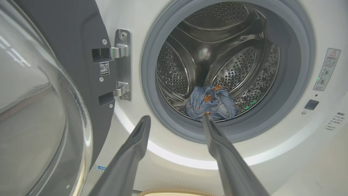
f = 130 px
<question>Which is at less depth: the point at column 130, row 124 or the point at column 299, row 7?</question>
<answer>the point at column 299, row 7</answer>
<question>Which one is closer up, the point at column 286, row 140 or the point at column 310, row 73?</question>
<answer>the point at column 310, row 73</answer>
<question>What is the depth value of the point at column 177, row 156? [centimeters]</question>
<answer>roughly 30.6cm</answer>
<question>Measure how far the point at column 310, row 73 and the point at column 58, row 51 are from each other. [centimeters]</question>
<answer>roughly 34.4cm</answer>
<question>Estimate depth: the point at column 58, row 51. [centimeters]</question>
<answer>roughly 11.8cm</answer>
<question>Work out how far the point at column 130, row 124 is from the point at column 70, row 68. [centimeters]</question>
<answer>roughly 17.6cm</answer>
<question>How far is the point at column 299, row 7 away from the point at column 286, row 140? [centimeters]</question>
<answer>roughly 25.2cm</answer>
